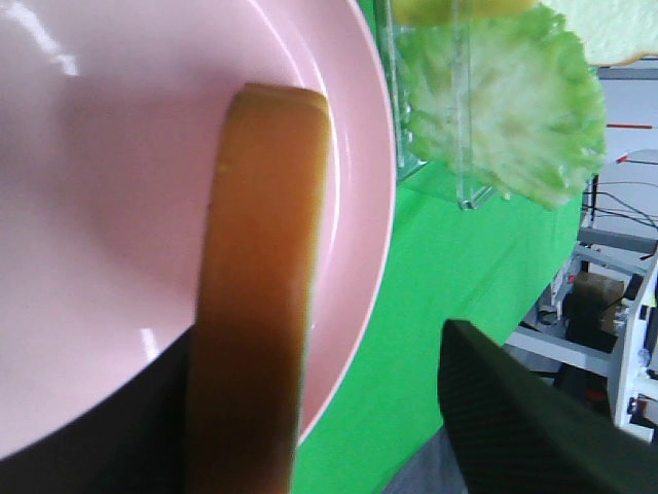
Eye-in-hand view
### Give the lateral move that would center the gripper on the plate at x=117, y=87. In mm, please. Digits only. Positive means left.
62

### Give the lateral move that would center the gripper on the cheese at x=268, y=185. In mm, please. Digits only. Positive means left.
9

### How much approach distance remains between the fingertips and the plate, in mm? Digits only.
56

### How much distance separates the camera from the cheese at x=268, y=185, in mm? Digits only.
75

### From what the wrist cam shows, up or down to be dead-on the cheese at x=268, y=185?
up

